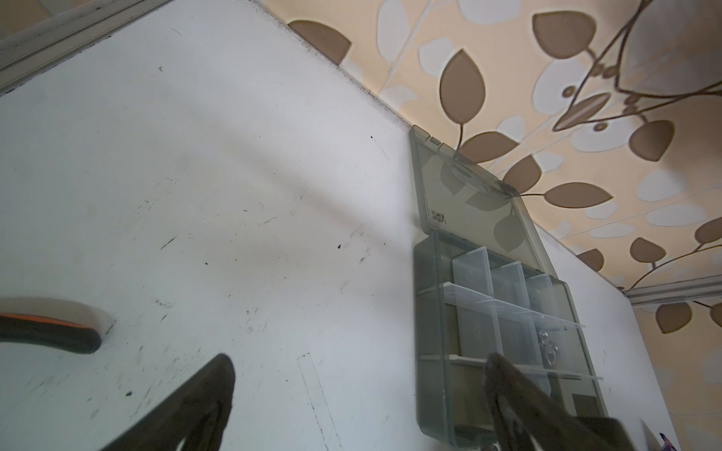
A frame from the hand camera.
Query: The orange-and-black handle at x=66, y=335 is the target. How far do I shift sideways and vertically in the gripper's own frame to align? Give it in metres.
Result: left 0.172 m; down 0.032 m
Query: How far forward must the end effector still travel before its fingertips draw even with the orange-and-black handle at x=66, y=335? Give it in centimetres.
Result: 4.2 cm
